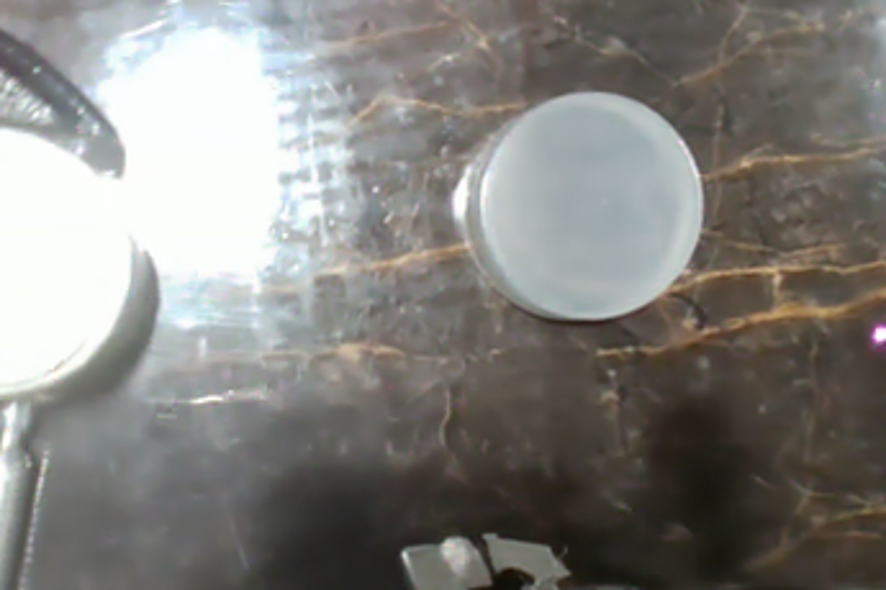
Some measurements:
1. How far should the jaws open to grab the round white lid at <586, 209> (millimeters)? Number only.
67
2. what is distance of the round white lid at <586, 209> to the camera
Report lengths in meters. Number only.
0.334
